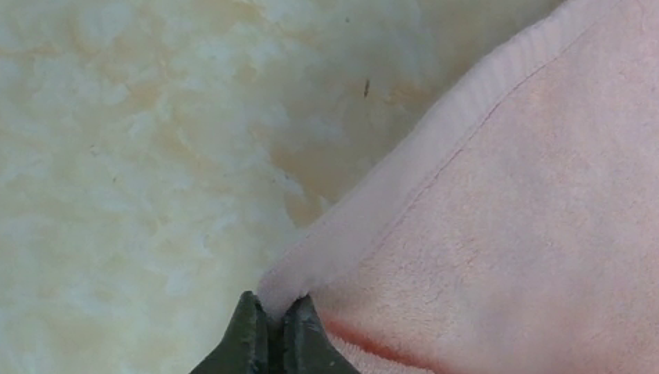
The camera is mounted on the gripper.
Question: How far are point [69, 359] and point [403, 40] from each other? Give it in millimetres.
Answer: 224

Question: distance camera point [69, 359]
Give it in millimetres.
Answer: 280

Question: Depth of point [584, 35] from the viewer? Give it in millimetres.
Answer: 265

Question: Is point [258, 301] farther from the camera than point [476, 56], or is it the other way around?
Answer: point [476, 56]

